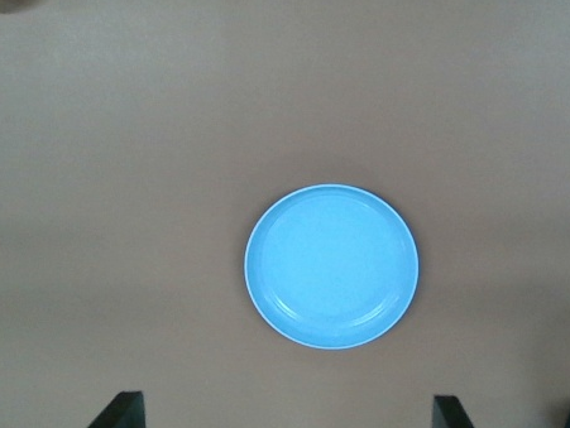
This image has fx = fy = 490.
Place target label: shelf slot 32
<question>Estimate the distance between the camera and the blue plate at 331,267.</question>
<answer>Roughly 0.578 metres</answer>
<question>Range to point 263,244?</question>
<answer>Roughly 0.577 metres</answer>
<question>What's the z-distance of point 413,333 from the camera?</question>
<answer>Roughly 0.591 metres</answer>
<question>i need the depth for point 389,49</question>
<answer>Roughly 0.522 metres</answer>
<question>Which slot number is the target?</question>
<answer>The target is slot 32.</answer>
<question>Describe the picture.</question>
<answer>A round blue plate lies on a plain grey-brown surface, with two dark gripper fingertips at the bottom edge.</answer>
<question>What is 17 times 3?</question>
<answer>It is 51.</answer>
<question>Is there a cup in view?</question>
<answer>No, there is no cup in view.</answer>
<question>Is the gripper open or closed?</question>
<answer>The gripper is open, with its fingers wide apart.</answer>
